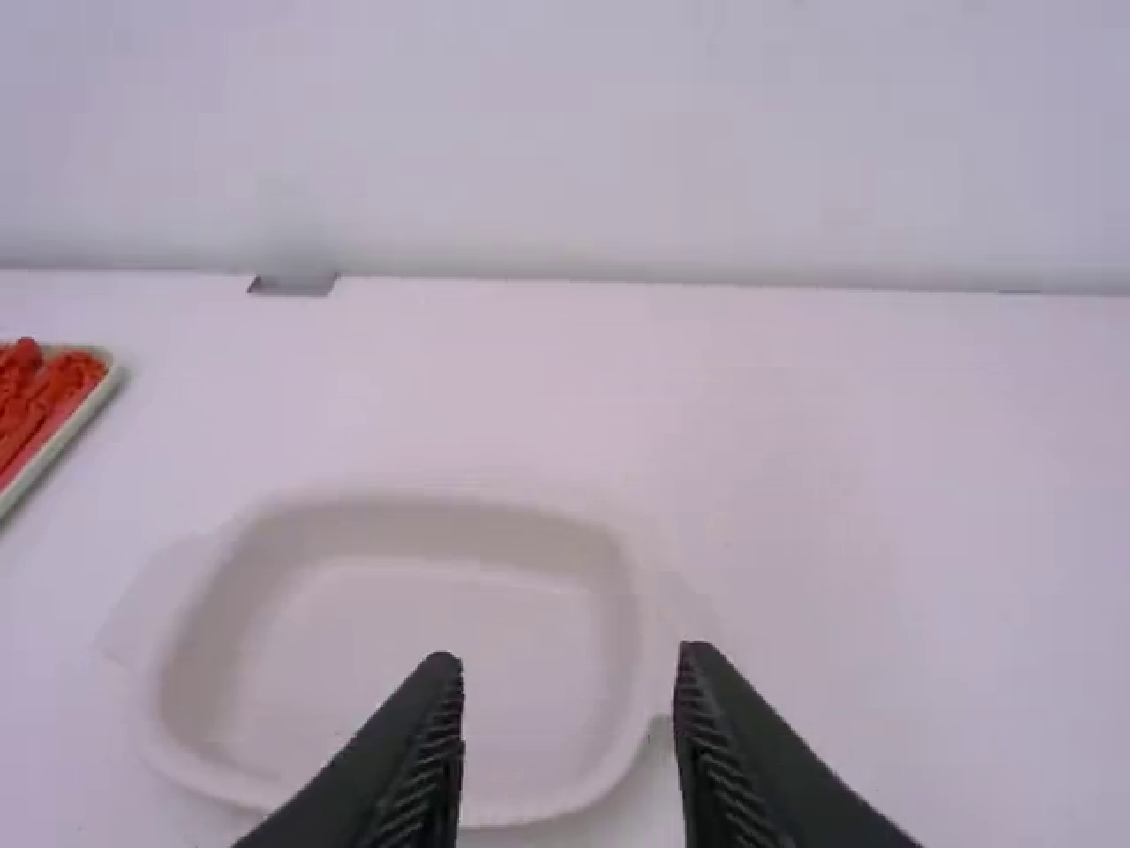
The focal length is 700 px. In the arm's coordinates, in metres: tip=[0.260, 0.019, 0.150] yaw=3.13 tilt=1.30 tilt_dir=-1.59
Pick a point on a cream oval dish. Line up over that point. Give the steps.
Cream oval dish: at (380, 645)
Spot straight below the gripper: below the image
Error right in the image ≈ -0.083 m
Error up in the image ≈ 0.120 m
Image right, in the arm's axes = (cos(yaw), sin(yaw)) = (cos(3.13), sin(3.13)) = (-1.000, 0.012)
Image up, in the arm's axes = (-sin(yaw), cos(yaw)) = (-0.012, -1.000)
Move = error right × image right + error up × image up = -0.083 × (-1.000, 0.012) + 0.120 × (-0.012, -1.000) = (0.082, -0.121) m
Goal = tip + move = (0.260, 0.019) + (0.082, -0.121) = (0.342, -0.102) m
Distance to move = √(0.082² + (-0.121)²) = 0.146 m
Already lined up (within 0.02 m)? 0.146 ≥ 0.02, so no
